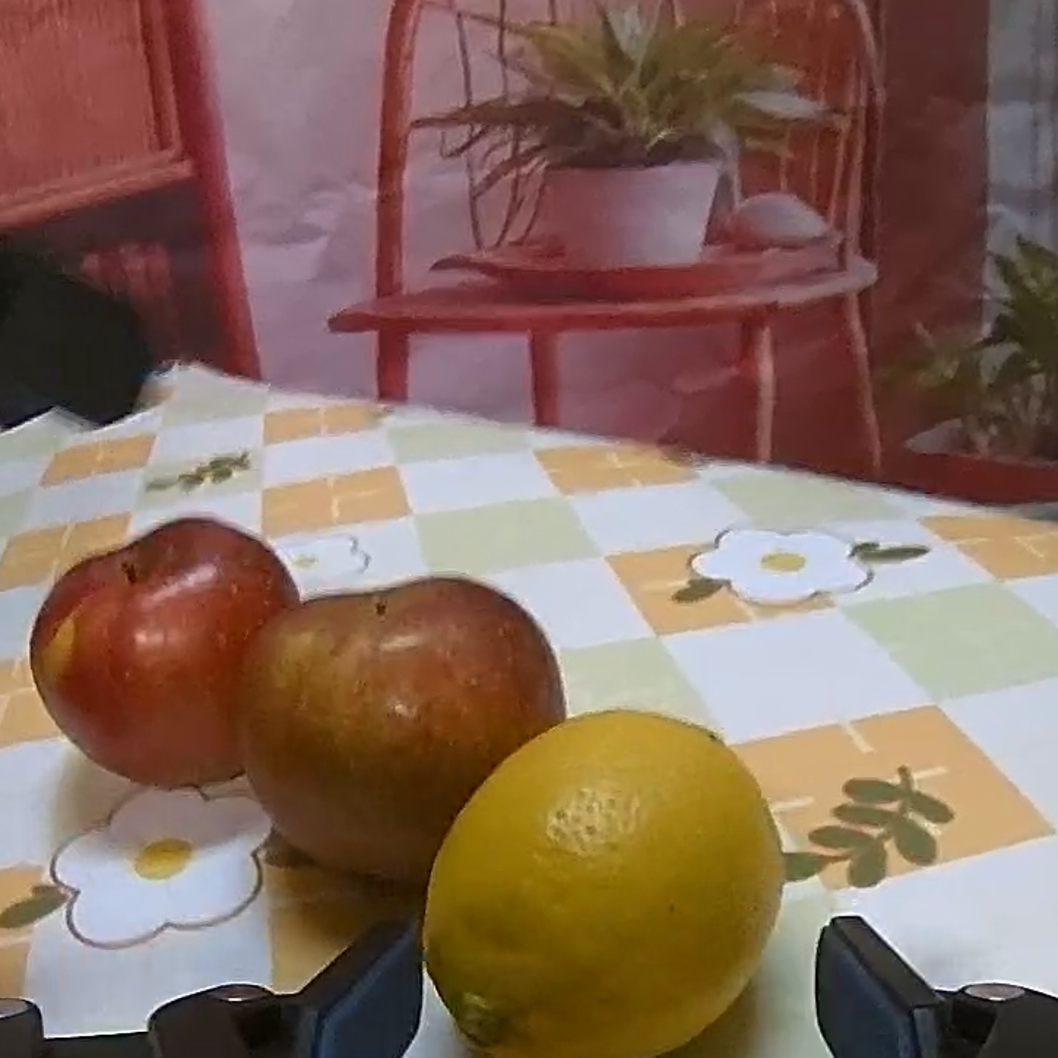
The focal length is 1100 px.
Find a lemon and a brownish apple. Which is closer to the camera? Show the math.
Lemon: pixel (607, 880), depth ≈ 15.2 cm
Brownish apple: pixel (379, 709), depth ≈ 18.9 cm
Compare the depths: 15.2 < 18.9
Answer: lemon
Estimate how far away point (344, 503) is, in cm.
39.7
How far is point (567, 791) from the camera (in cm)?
16.2
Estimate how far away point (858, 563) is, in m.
0.338
